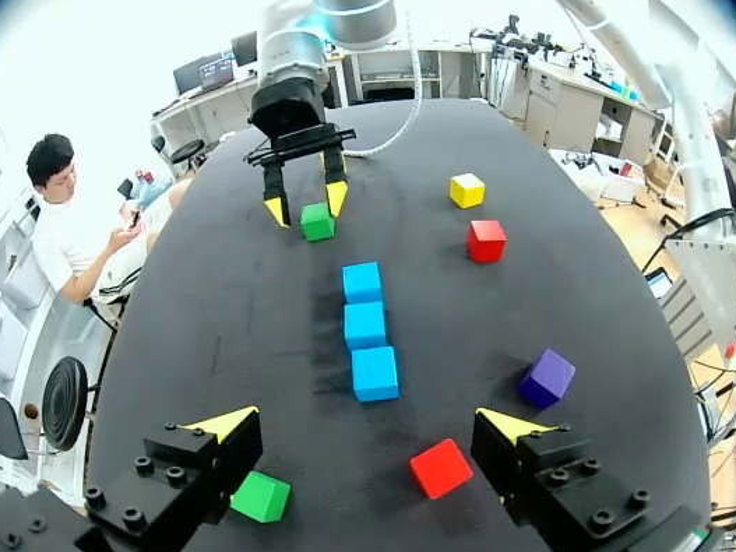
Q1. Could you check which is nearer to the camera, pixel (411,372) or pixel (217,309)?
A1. Should be pixel (411,372).

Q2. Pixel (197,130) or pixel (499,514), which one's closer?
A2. The nearer one is pixel (499,514).

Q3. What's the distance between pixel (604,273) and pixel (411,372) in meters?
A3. Roughly 0.255m.

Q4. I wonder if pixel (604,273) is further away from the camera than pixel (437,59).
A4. Nope.

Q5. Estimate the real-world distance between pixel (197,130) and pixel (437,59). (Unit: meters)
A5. Close to 2.469m.

